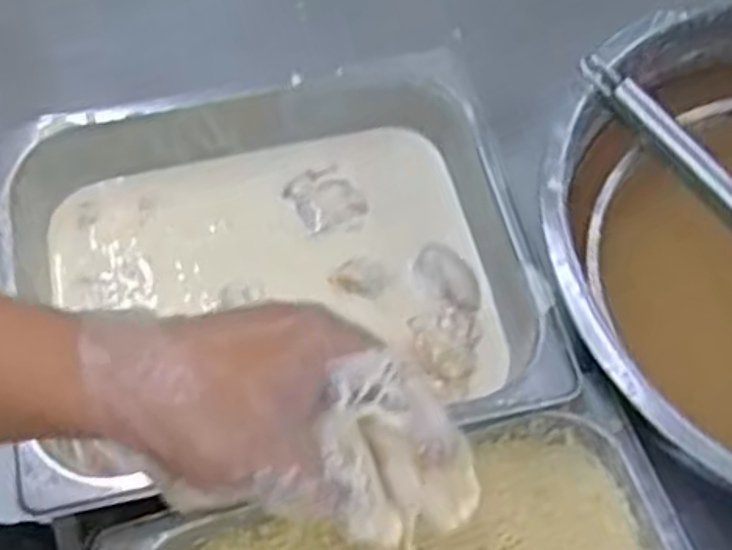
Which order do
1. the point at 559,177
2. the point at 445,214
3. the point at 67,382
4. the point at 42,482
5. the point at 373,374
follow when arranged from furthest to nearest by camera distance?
1. the point at 445,214
2. the point at 559,177
3. the point at 42,482
4. the point at 373,374
5. the point at 67,382

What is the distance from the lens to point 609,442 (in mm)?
572

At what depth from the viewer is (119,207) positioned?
649mm

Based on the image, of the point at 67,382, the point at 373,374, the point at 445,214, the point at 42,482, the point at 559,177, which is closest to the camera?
the point at 67,382

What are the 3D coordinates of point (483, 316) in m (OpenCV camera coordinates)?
(0.077, 0.027, 0.620)

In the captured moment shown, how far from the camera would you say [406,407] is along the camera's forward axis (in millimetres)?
384

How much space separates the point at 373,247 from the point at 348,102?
0.349 ft

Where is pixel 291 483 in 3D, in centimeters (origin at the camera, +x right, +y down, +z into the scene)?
(-2.8, 7.8, 35.0)

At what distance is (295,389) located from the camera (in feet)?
1.194

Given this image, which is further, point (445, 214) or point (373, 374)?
point (445, 214)

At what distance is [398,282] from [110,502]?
0.238 metres

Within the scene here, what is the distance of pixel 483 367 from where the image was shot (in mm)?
610

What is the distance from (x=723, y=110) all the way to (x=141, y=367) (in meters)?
0.467

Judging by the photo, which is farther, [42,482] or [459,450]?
[42,482]

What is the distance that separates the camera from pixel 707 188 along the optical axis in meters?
0.604

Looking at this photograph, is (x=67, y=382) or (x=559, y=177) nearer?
(x=67, y=382)

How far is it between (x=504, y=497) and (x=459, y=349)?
0.096m

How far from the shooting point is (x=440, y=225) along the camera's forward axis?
642mm

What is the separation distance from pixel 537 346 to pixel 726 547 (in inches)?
7.18

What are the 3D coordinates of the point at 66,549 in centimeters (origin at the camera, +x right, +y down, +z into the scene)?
(-19.8, 18.1, 61.0)

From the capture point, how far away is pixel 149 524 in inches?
21.20

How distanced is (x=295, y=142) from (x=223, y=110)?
2.48 inches

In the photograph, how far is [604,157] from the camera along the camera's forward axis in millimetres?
616
